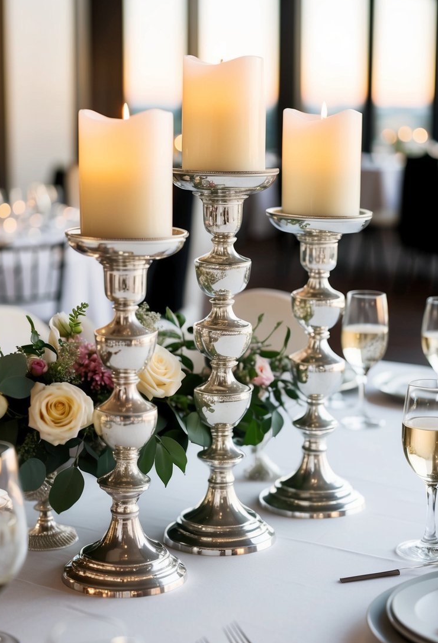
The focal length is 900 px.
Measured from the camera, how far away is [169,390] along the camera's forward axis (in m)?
1.07

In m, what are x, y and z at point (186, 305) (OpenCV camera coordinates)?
(-0.14, -0.07, 3.75)

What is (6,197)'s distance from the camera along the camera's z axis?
6700mm

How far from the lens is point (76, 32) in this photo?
23.0 ft

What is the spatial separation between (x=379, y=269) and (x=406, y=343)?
3.21 m

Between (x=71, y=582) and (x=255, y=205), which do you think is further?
(x=255, y=205)

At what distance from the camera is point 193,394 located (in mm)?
1151

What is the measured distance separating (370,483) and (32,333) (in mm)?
522

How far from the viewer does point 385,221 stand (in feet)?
24.3

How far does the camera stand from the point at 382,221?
742 cm

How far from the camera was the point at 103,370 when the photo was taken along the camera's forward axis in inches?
42.1

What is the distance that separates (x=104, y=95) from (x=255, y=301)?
619cm

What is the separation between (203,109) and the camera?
41.2 inches

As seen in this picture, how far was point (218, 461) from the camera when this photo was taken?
109 cm

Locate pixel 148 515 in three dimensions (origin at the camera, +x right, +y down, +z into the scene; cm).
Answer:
(-9, 25, 117)

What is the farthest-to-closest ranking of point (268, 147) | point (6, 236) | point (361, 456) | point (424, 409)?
point (268, 147)
point (6, 236)
point (361, 456)
point (424, 409)

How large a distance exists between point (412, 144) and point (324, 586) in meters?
8.25

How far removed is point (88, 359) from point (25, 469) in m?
0.15

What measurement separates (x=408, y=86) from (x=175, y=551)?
10.6 m

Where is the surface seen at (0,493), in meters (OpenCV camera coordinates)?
(-0.18, 0.14, 0.76)

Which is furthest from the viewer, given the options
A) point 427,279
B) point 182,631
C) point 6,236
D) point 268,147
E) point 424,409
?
point 268,147

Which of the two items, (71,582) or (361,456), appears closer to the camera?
(71,582)

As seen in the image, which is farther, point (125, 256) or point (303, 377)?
point (303, 377)
